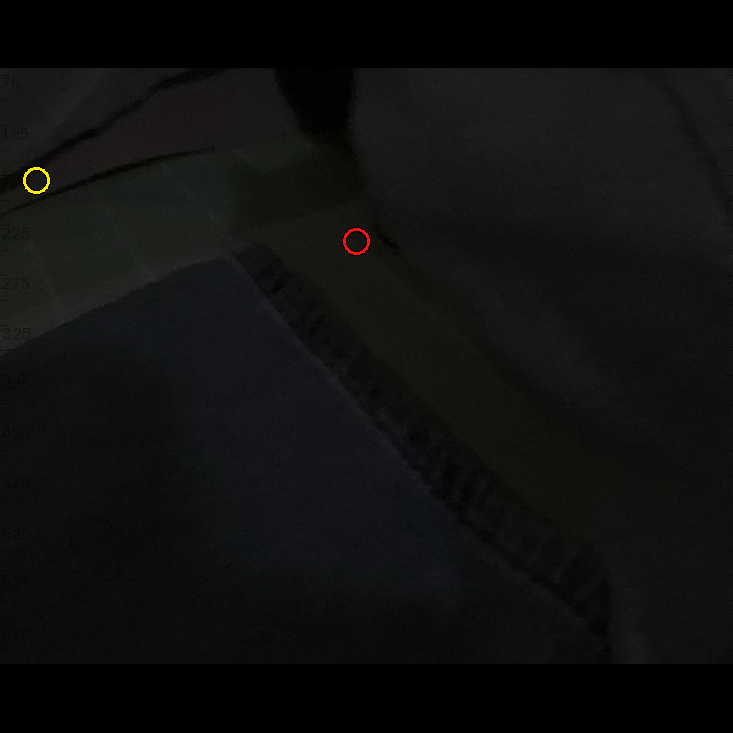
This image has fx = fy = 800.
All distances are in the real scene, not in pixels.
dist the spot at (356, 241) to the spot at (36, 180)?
~15.8 cm
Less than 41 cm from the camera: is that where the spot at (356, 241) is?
Yes
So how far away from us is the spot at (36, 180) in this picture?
~34.4 cm
